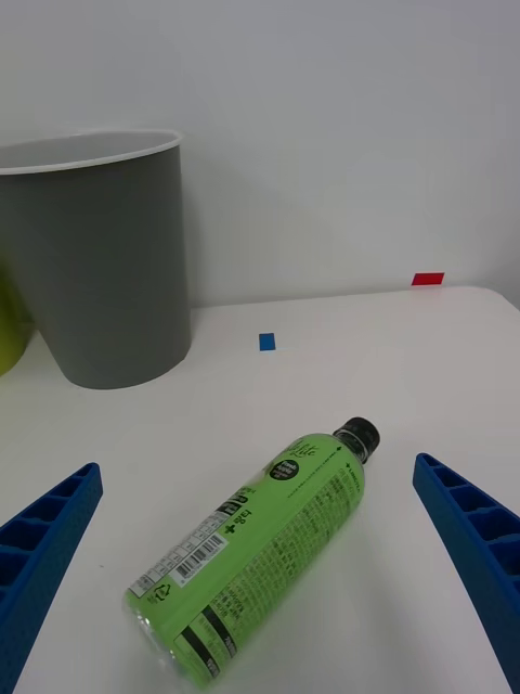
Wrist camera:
Hey, which is nearer the camera, the spot at column 441, row 402 or the PET bottle at column 261, row 542? the PET bottle at column 261, row 542
Is the distance from the camera to the gray bin at column 103, row 272 smaller than the distance from the camera to the spot at column 346, row 316? yep
Next: the spot at column 359, row 515 or the spot at column 290, row 217, which is closer to the camera? the spot at column 359, row 515
Give me the range from the camera to the spot at column 180, row 75. 0.452 m
